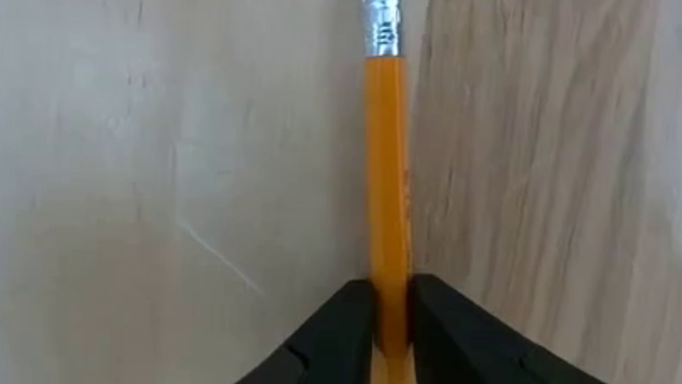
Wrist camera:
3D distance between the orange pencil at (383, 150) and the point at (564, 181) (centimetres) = 4
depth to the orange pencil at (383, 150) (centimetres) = 9
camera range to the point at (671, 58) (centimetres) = 10
